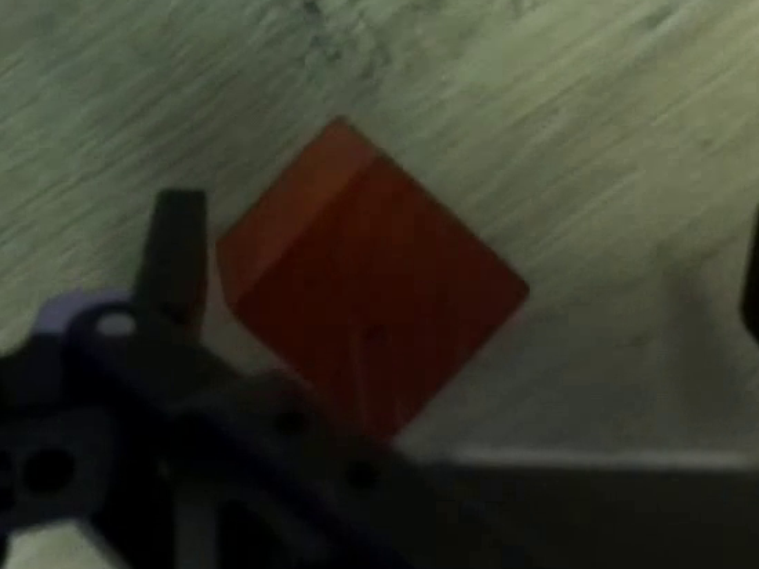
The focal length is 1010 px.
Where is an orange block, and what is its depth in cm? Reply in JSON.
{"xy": [366, 283], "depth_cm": 17.1}
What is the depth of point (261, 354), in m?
0.212
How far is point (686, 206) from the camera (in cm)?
21.8
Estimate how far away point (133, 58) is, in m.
0.199
